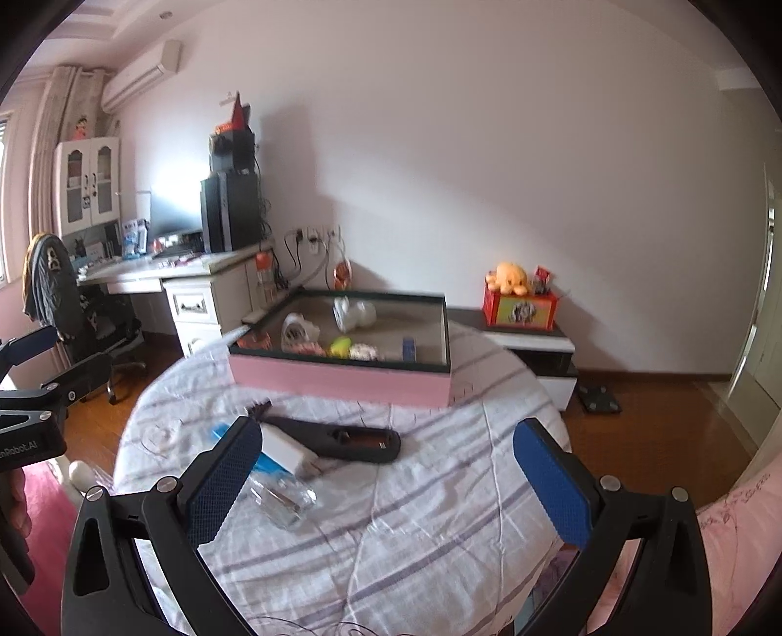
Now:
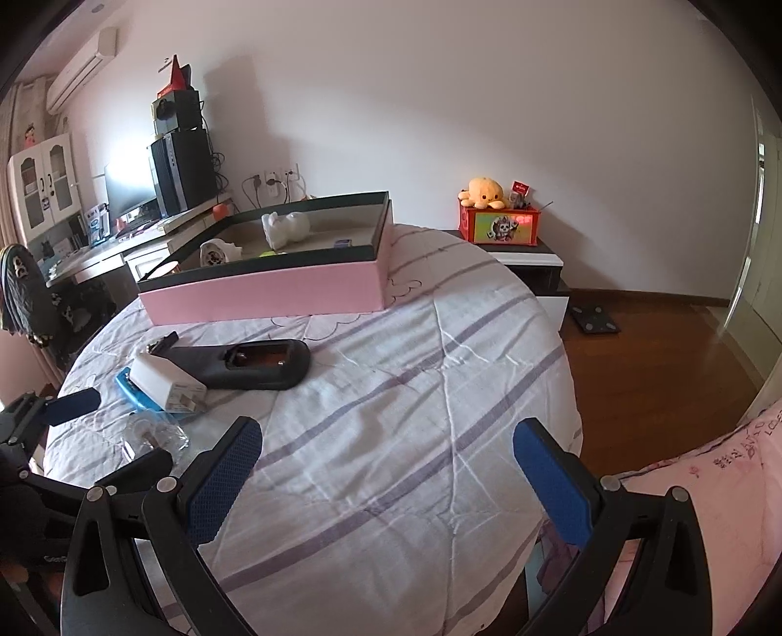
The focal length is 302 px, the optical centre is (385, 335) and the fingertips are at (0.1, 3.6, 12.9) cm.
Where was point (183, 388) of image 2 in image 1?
[309, 458]
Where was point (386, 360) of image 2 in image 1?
[455, 449]
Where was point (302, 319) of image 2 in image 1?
[384, 407]
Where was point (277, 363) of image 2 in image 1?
[379, 445]
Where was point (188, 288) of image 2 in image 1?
[280, 365]
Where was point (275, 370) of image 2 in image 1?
[378, 450]
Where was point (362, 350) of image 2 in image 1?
[438, 440]
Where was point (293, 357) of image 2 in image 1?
[390, 442]
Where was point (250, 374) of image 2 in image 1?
[355, 450]
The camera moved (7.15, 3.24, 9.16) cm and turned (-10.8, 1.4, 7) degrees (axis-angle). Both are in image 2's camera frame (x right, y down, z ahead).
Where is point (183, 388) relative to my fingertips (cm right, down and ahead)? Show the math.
Match in image 1: (309, 458)
Lens distortion: too large to triangulate
Depth by eye ~ 16.2 cm
Right of the camera ~ -13.1 cm
Down from the camera ~ 3.4 cm
Offset = (right, down, depth) - fingertips = (-13.1, 3.4, 16.2) - (0.1, 3.6, 12.9) = (-13.2, -0.2, 3.3) cm
Between the fingers? no
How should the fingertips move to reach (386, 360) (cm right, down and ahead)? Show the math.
Match in image 1: (455, 449)
Lens distortion: too large to triangulate
Depth by eye ~ 20.3 cm
Right of the camera = (x - centre x) * depth / focal length = (386 - 385) * 20.3 / 302 = 0.1 cm
Down from the camera = (y - centre y) * depth / focal length = (360 - 335) * 20.3 / 302 = 1.7 cm
Offset = (right, down, depth) - fingertips = (0.1, 1.7, 20.3) - (0.1, 3.6, 12.9) = (0.0, -1.9, 7.4) cm
Between the fingers? no
